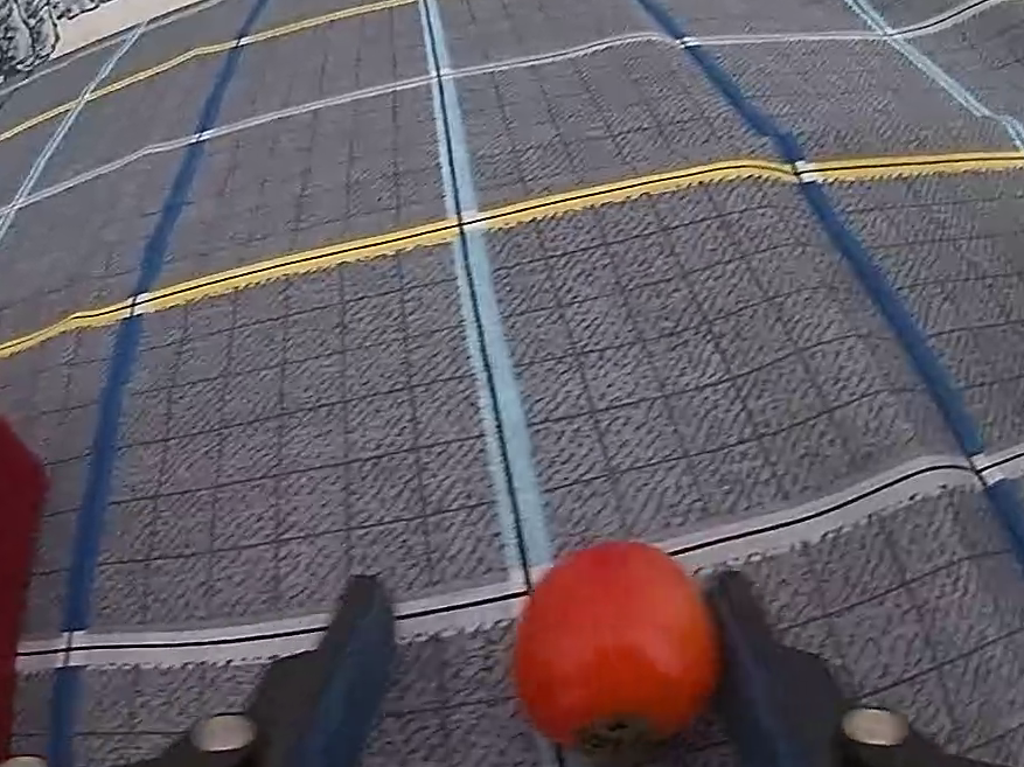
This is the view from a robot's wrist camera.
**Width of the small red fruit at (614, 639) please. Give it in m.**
Roughly 0.030 meters.

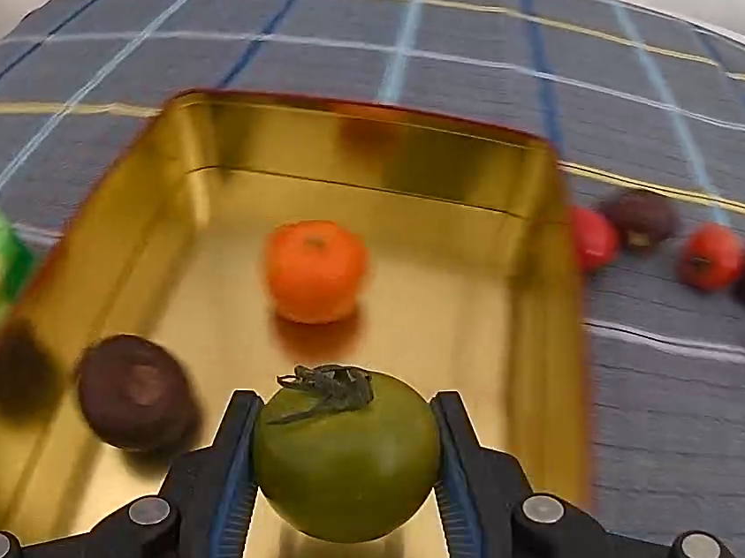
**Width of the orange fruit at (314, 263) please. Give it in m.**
Roughly 0.036 meters.

